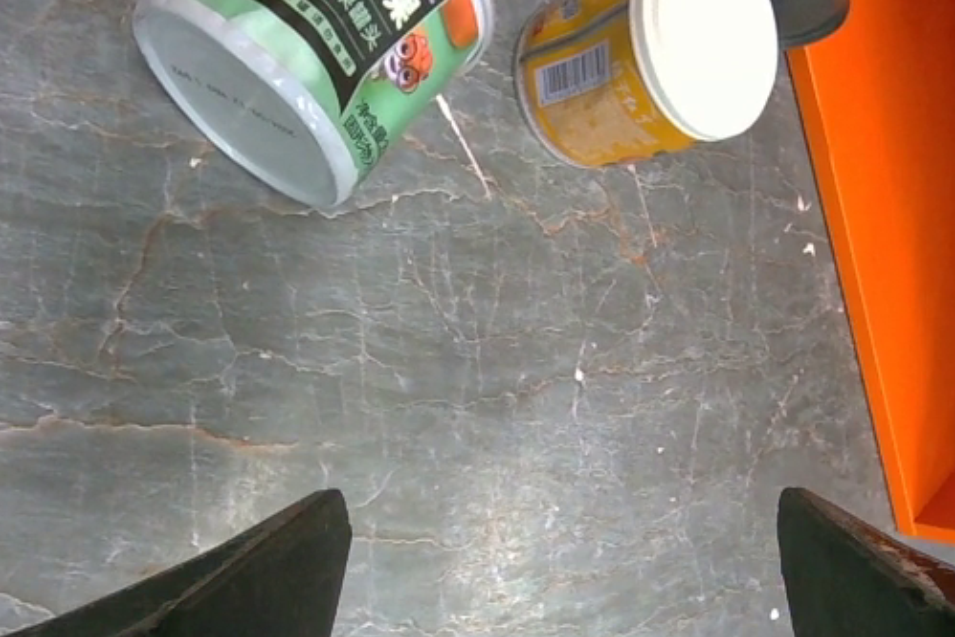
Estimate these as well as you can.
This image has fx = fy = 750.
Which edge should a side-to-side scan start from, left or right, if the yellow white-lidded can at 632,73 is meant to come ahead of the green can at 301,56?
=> right
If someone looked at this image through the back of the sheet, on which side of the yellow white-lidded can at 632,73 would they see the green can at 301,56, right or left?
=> right
